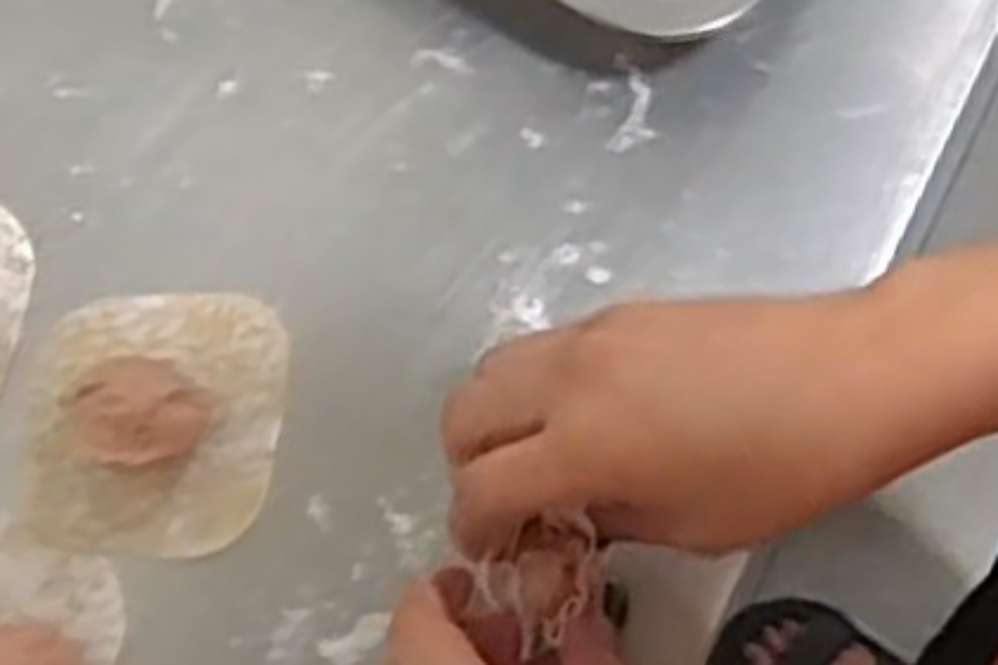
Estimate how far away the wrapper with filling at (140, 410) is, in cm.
46.3
